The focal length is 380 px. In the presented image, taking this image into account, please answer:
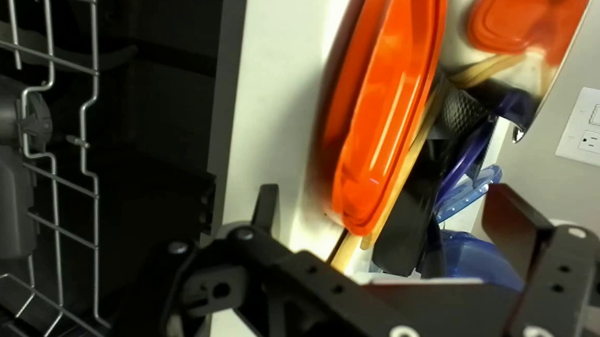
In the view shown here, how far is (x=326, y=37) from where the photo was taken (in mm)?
149

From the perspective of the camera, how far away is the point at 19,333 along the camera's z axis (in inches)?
16.65

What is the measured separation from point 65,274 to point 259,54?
39.0cm

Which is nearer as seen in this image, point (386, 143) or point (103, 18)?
point (386, 143)

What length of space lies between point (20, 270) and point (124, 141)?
631 mm

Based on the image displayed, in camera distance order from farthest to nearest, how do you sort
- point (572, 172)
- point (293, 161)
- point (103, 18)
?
point (103, 18)
point (572, 172)
point (293, 161)

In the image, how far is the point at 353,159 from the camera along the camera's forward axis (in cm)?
21.5

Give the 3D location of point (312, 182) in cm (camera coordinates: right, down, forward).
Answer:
(0.6, 0.6, 17.3)

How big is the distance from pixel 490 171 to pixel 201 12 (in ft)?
2.280

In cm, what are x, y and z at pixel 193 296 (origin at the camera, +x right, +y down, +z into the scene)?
(-3.0, 3.7, 11.0)

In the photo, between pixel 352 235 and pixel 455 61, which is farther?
pixel 455 61

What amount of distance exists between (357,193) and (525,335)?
15.9 cm

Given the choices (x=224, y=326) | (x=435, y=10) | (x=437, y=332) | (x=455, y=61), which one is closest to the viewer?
(x=437, y=332)

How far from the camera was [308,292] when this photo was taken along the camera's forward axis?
0.084 metres

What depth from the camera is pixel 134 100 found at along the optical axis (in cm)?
100.0

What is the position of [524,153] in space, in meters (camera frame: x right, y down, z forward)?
(0.397, -0.026, 0.657)

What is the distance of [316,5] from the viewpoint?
0.479 feet

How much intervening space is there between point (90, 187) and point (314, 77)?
1.012ft

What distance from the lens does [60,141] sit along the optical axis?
0.359 m

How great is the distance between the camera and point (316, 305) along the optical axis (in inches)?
3.19

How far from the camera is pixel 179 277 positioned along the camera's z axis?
0.318 ft

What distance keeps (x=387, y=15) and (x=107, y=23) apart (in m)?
0.944
